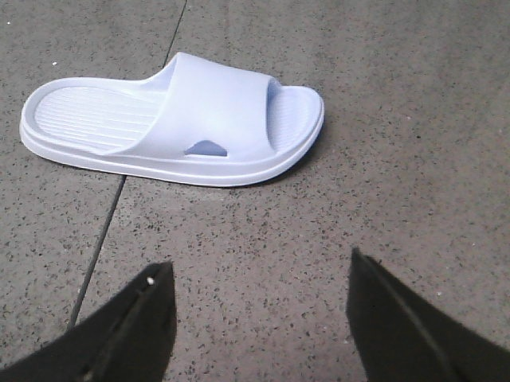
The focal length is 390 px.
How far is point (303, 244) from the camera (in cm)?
26.7
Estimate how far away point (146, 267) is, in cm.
25.5
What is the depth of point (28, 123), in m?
0.302
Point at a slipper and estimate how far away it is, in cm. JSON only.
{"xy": [204, 122], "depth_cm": 28.0}
